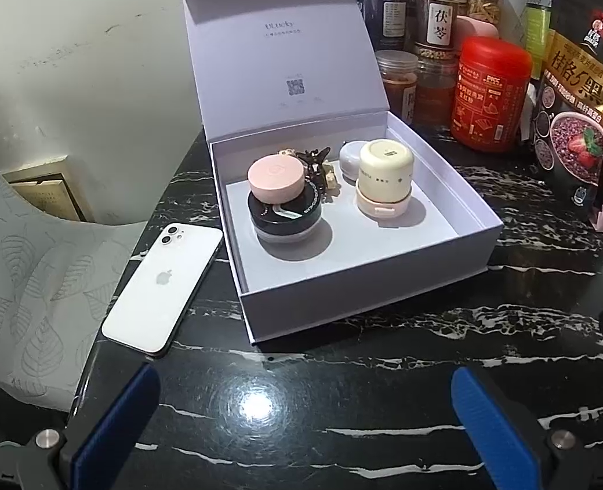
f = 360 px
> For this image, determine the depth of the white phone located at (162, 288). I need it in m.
Approx. 0.305 m
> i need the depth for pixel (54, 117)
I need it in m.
Approx. 0.655 m
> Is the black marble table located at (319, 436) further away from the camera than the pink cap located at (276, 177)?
No
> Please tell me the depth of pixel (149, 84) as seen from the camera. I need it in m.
Approx. 0.608 m
